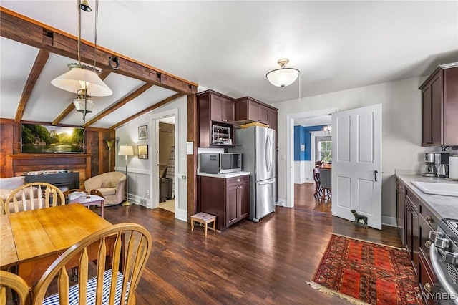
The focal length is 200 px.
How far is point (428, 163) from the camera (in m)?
2.973
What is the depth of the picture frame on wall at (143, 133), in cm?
498.0
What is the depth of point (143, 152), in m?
4.953
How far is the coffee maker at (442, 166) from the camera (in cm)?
278.1
